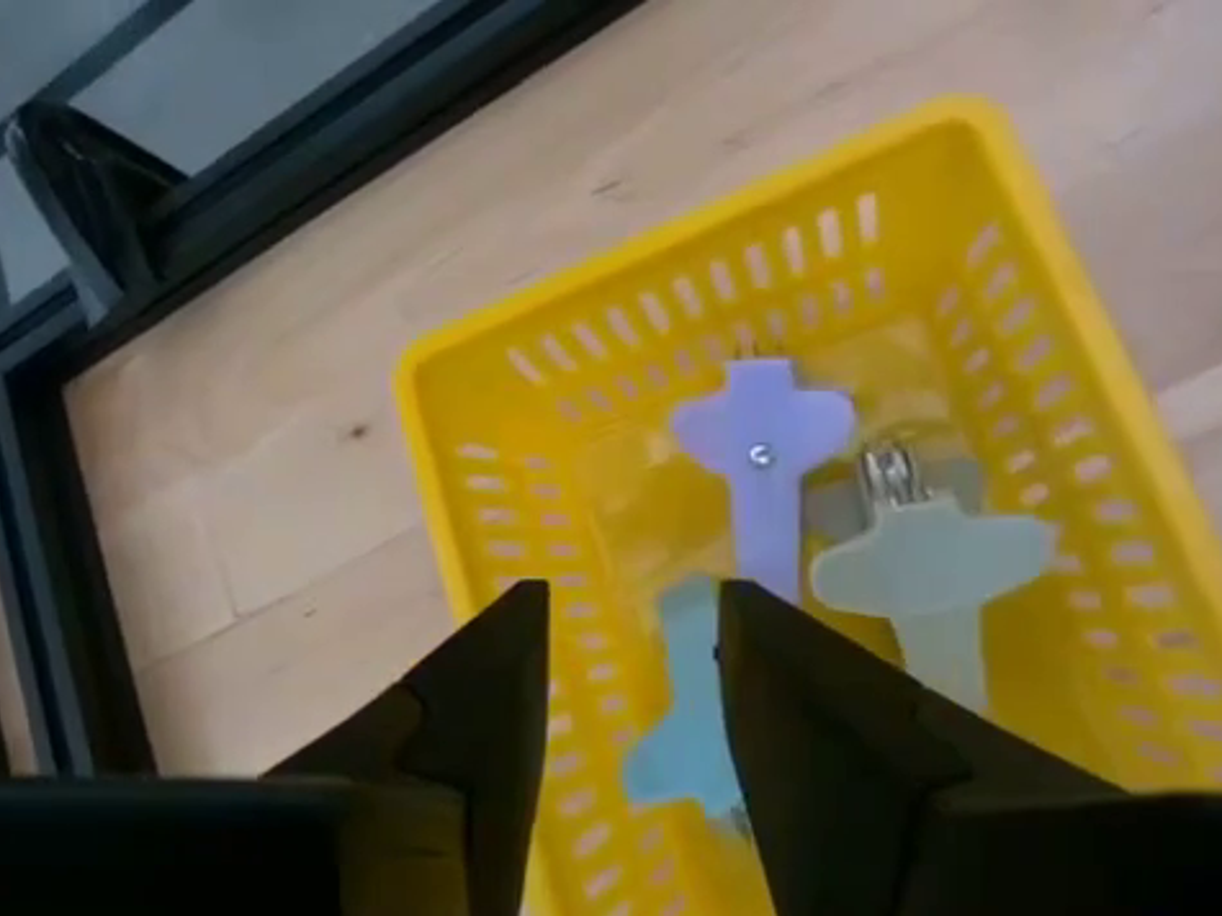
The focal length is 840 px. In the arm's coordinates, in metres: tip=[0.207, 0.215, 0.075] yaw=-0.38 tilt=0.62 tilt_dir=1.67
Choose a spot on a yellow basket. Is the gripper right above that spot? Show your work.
Yellow basket: at (881, 268)
Spot straight below the gripper: (701, 624)
Offset right in the image ≈ 0.038 m
Offset up in the image ≈ 0.069 m
Image right, in the arm's axes = (cos(yaw), sin(yaw)) = (cos(-0.38), sin(-0.38)) = (0.929, -0.371)
Image up, in the arm's axes = (-sin(yaw), cos(yaw)) = (0.371, 0.929)
Move = offset right × image right + offset up × image up = 0.038 × (0.929, -0.371) + 0.069 × (0.371, 0.929) = (0.061, 0.050) m
New position = tip + move = (0.207, 0.215) + (0.061, 0.050) = (0.268, 0.265) m
Length of the move = √(0.061² + 0.050²) = 0.079 m
Lined up (within 0.02 m)? 0.079 ≥ 0.02, so no
